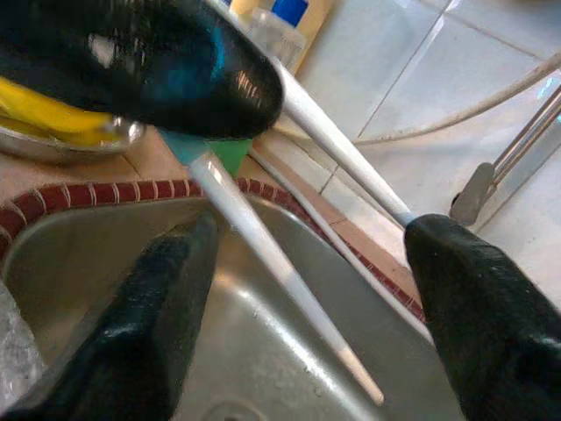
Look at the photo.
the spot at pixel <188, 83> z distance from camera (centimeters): 6.1
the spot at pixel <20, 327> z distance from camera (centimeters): 14.8
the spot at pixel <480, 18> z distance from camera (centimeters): 40.2
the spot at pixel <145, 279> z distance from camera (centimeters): 6.3
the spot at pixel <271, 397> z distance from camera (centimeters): 39.9
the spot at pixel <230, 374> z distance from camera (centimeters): 39.8
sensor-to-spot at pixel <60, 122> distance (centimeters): 27.1
